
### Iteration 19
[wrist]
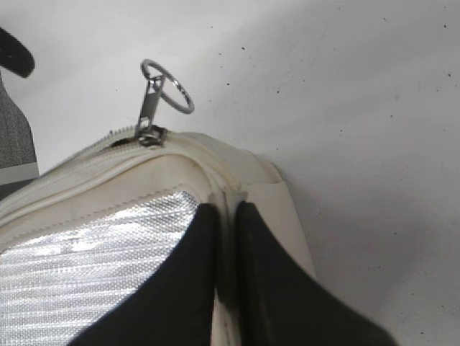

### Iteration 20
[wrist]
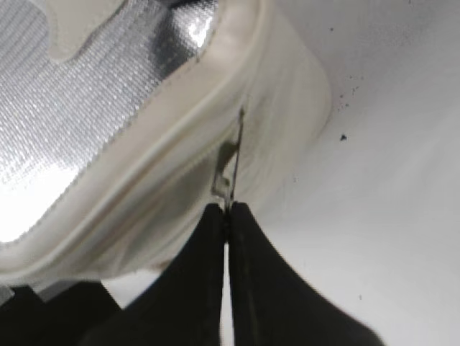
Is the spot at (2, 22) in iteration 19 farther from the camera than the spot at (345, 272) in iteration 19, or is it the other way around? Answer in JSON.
{"result": "spot at (2, 22) in iteration 19"}
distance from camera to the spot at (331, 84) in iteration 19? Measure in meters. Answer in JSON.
{"result_m": 0.233}
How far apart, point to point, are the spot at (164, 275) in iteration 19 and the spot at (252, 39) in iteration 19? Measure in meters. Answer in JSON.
{"result_m": 0.210}
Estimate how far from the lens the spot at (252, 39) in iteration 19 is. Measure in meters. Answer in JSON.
{"result_m": 0.254}
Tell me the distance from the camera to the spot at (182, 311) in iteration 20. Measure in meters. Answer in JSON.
{"result_m": 0.064}
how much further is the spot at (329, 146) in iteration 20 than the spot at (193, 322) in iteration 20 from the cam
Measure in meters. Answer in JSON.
{"result_m": 0.133}
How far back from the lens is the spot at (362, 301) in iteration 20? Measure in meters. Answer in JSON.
{"result_m": 0.183}
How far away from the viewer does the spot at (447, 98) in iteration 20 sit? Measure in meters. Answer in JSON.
{"result_m": 0.171}
